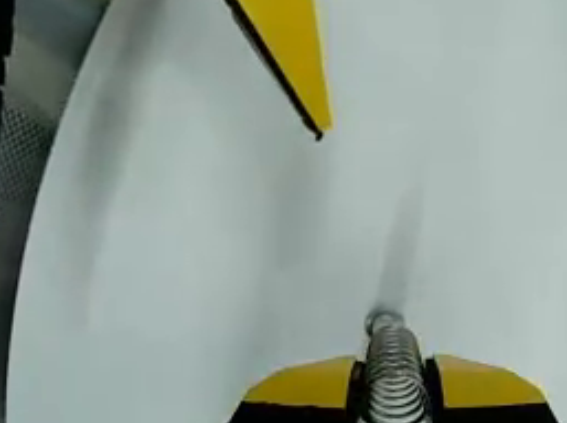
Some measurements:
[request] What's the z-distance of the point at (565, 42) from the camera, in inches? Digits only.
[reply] 7.9
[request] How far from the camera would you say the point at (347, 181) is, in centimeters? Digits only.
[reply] 20.9
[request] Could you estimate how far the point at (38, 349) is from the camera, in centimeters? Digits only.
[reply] 22.2
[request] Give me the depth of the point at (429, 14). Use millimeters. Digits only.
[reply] 215
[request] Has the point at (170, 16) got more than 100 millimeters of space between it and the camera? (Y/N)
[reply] Y
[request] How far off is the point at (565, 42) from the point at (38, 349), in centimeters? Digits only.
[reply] 32.8
